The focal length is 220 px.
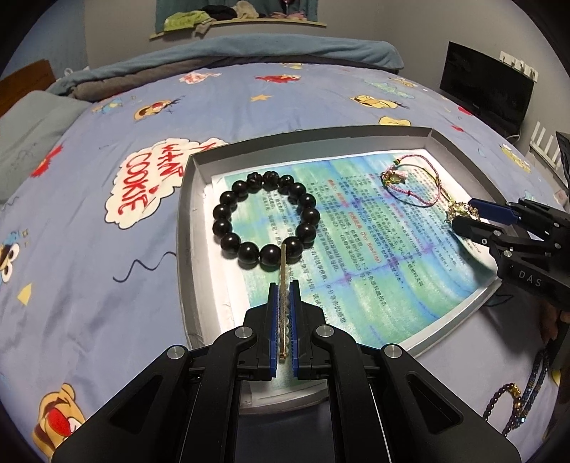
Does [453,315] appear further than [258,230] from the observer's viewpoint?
No

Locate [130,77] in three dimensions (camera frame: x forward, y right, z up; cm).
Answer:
(55.5, -63.9, 65.5)

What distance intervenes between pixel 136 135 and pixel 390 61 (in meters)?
1.201

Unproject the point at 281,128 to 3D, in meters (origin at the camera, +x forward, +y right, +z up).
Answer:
(0.270, -0.004, 0.144)

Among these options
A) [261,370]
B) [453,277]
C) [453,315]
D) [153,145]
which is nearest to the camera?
[261,370]

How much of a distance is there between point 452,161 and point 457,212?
87 millimetres

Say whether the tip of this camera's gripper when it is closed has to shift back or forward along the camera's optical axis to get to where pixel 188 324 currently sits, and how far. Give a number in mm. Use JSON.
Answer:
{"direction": "back", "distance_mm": 41}

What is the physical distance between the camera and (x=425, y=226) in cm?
16.4

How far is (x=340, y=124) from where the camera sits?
283 millimetres

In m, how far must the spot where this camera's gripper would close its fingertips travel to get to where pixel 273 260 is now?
0.021

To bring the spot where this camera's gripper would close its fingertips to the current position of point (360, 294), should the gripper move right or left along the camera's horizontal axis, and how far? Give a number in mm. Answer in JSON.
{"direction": "right", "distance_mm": 48}

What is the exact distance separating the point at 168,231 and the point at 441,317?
20.2 centimetres

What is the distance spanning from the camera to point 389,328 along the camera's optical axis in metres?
0.113

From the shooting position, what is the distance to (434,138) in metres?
0.218

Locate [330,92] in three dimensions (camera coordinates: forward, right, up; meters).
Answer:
(0.408, 0.101, 0.320)

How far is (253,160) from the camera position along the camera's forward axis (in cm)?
19.4

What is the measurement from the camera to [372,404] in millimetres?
44

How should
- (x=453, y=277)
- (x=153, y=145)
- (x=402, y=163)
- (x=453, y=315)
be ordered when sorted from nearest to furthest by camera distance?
1. (x=453, y=315)
2. (x=453, y=277)
3. (x=402, y=163)
4. (x=153, y=145)

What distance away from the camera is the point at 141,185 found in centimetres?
19.0

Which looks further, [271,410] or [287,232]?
[287,232]

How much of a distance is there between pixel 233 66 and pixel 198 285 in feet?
3.071

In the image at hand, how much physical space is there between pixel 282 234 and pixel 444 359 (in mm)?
144

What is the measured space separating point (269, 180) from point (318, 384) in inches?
6.08

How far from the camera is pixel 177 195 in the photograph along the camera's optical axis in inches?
7.05

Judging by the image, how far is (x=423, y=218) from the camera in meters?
0.169

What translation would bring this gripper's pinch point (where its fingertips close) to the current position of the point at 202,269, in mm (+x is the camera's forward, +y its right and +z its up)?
(1, -52, 13)

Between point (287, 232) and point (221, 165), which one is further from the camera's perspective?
point (221, 165)
